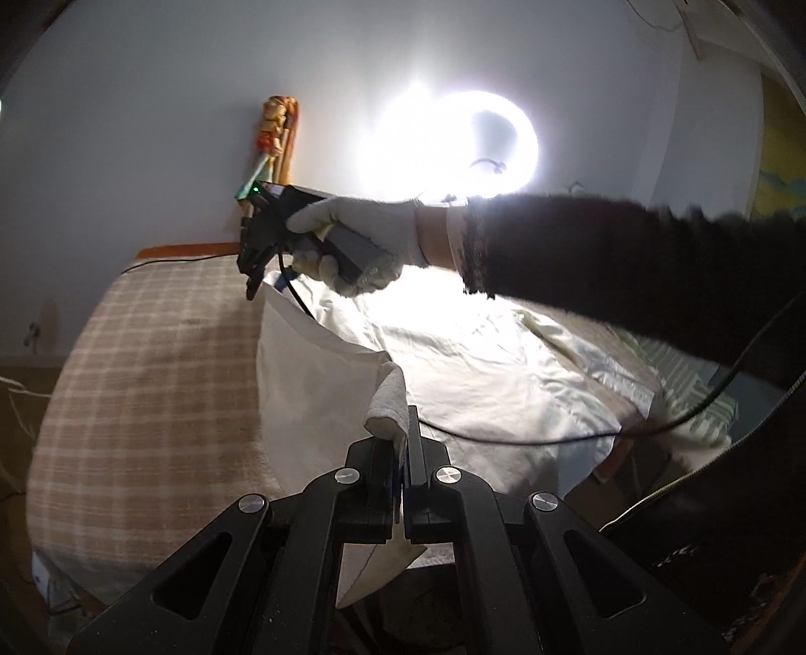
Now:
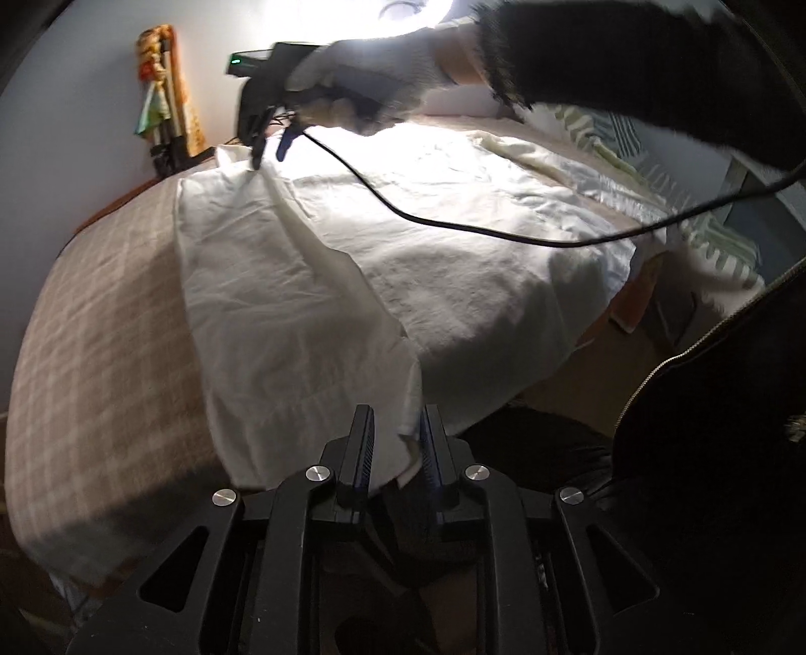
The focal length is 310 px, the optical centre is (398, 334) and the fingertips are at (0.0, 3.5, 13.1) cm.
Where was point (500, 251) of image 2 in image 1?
[529, 434]
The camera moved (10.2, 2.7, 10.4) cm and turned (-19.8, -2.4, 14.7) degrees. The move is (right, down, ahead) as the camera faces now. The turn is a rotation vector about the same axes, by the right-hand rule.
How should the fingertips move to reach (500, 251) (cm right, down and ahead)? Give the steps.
In image 1: (529, 434)
Lens distortion: too large to triangulate
Depth ≈ 25.2 cm
Right of the camera ≈ 8.9 cm
Down from the camera ≈ -7.3 cm
Offset = (right, down, depth) - fingertips = (8.9, -7.3, 25.2) - (0.0, 3.5, 13.1) = (8.9, -10.8, 12.1) cm
Between the fingers? no
